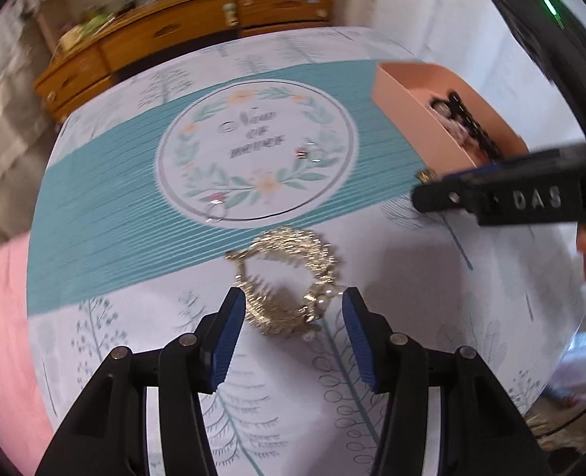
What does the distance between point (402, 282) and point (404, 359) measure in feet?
0.358

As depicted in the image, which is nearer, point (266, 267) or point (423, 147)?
point (266, 267)

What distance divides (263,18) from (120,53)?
1.691 ft

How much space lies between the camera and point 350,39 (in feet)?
1.046

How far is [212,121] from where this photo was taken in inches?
9.00

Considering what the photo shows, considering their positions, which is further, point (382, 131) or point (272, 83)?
point (272, 83)

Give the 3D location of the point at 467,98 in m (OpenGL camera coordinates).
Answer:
(0.225, 0.177, -0.213)

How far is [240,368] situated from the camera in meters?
0.142

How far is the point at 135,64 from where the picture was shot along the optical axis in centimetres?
55.4

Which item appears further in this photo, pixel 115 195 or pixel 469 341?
pixel 115 195

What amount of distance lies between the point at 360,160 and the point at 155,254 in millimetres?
192

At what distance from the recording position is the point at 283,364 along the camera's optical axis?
14.3 centimetres

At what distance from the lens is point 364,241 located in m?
0.175

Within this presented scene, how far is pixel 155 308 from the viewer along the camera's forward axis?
0.157 meters

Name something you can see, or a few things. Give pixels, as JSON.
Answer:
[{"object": "gold leaf bracelet", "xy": [290, 278]}]

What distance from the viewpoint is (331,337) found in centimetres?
14.9

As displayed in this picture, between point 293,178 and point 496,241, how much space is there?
0.201 meters

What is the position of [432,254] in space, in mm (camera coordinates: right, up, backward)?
(109, -14, -169)
